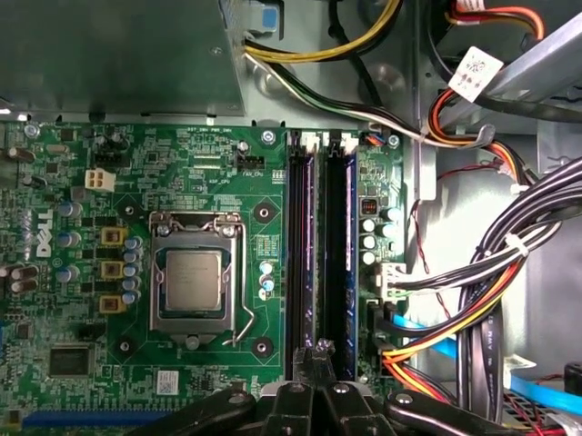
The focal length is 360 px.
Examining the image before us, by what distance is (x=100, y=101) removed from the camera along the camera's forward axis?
194mm

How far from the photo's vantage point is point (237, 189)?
20.4 cm

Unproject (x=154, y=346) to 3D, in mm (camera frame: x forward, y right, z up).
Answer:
(198, -75, -68)

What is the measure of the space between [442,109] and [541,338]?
0.161 m

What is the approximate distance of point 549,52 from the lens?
113 millimetres

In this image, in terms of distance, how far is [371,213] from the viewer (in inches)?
7.91

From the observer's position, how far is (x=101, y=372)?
0.195 m

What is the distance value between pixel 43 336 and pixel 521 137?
0.307 m

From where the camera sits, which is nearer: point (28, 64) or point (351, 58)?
point (28, 64)

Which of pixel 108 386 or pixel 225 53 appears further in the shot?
pixel 108 386

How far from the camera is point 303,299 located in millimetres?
199

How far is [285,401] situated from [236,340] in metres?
0.107

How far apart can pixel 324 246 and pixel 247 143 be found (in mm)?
72

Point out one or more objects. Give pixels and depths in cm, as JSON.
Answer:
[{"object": "processor socket", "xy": [195, 282], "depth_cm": 19.5}, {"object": "green circuit board", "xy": [192, 163], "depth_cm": 20.4}]

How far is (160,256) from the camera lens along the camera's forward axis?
19.6cm

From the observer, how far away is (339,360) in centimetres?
18.8

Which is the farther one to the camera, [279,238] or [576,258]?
[576,258]

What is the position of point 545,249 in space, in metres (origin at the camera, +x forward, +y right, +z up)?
(0.228, 0.164, -0.017)
